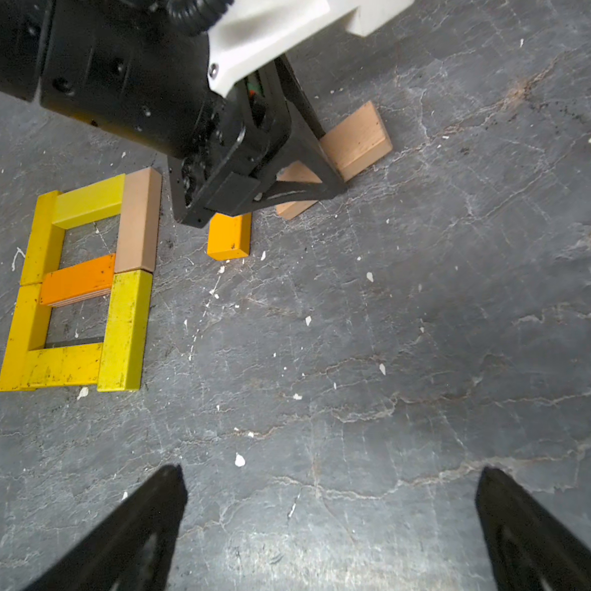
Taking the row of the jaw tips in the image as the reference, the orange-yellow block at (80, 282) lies above it.
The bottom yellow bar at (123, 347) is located 9.3 inches from the end effector's fingertips.
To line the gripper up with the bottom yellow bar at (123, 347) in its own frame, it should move 6.5 inches to the left and 2.6 inches down.
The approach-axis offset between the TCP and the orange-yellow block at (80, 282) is 8.1 inches.
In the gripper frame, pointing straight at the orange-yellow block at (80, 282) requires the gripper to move down.
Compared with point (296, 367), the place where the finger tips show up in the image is lower.
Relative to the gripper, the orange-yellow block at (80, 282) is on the left.
